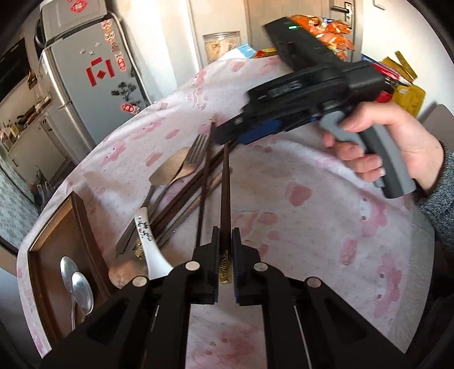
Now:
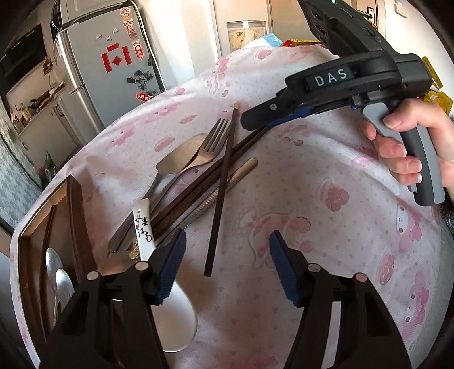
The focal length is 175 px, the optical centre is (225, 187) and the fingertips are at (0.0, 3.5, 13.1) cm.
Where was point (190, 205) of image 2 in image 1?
[179, 209]
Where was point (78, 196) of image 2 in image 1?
[82, 210]
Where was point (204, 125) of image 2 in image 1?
[187, 139]
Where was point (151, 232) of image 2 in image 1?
[151, 233]
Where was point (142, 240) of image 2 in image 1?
[144, 240]
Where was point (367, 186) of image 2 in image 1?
[330, 183]
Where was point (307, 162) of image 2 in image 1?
[274, 166]
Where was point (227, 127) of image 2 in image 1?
[206, 140]
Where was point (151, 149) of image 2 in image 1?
[142, 164]
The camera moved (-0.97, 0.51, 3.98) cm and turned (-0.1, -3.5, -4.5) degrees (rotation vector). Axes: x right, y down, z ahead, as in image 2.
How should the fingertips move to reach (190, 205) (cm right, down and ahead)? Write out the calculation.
In image 1: (179, 209)
Lens distortion: small
Without the rotation = (179, 209) rotated by (0.1, 3.5, 4.5) degrees = (189, 205)
Shift in x = 189 − 190 = -1 px, too small to triangulate
Depth by eye ≈ 15.4 cm
Right of the camera = (x − centre x) × depth ÷ focal length = (190 − 225) × 15.4 ÷ 175 = -3.1 cm
Down from the camera = (y − centre y) × depth ÷ focal length = (205 − 187) × 15.4 ÷ 175 = 1.6 cm
Offset = (right, down, depth) − fingertips = (-3.1, 1.6, 15.4) − (0.0, 3.5, 13.1) = (-3.1, -1.9, 2.3) cm
If I closed now, would that point be between the fingertips? no
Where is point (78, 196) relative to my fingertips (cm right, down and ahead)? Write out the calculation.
In image 1: (82, 210)
Lens distortion: noticeable, but triangulation still works here
Without the rotation = (82, 210) rotated by (0.1, 3.5, 4.5) degrees = (98, 198)
Shift in x = 98 − 78 = 20 px
Pixels from centre = 98 − 225 = -127 px
Depth = (focal length × move right − pixels from centre × move ahead) ÷ shift = (175 × (-0.97) − (-127) × 3.98) ÷ 20 = (-169.75 − (-505.46)) ÷ 20 = 335.71 ÷ 20 = 16.8 cm
Right of the camera ≈ -19.3 cm
Down from the camera ≈ 1.1 cm
Offset = (right, down, depth) − fingertips = (-19.3, 1.1, 16.8) − (0.0, 3.5, 13.1) = (-19.3, -2.4, 3.7) cm
If I closed now, would that point be between the fingertips? no
